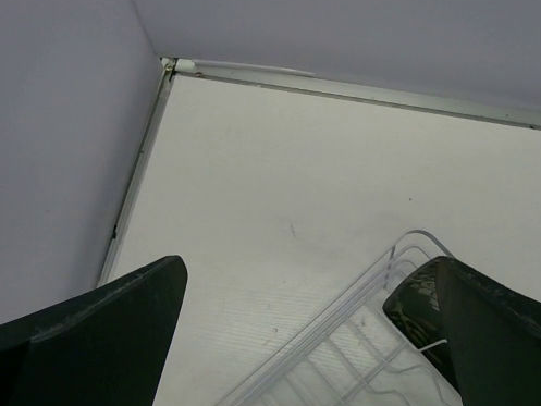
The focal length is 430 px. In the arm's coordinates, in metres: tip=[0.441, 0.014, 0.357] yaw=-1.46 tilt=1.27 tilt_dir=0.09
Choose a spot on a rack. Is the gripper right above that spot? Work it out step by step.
Rack: pixel (346, 397)
Where the gripper would land: (303, 348)
Offset right in the image ≈ 0.046 m
Offset up in the image ≈ -0.048 m
Image right, in the arm's axes = (cos(yaw), sin(yaw)) = (cos(-1.46), sin(-1.46)) = (0.111, -0.994)
Image up, in the arm's axes = (-sin(yaw), cos(yaw)) = (0.994, 0.111)
Move = offset right · image right + offset up · image up = 0.046 · (0.111, -0.994) + (-0.048) · (0.994, 0.111) = (-0.043, -0.051) m
Target = tip + move = (0.441, 0.014) + (-0.043, -0.051) = (0.398, -0.037) m
Length of the move = √((-0.043)² + (-0.051)²) = 0.067 m
Lined up (within 0.02 m)? 0.067 ≥ 0.02, so no
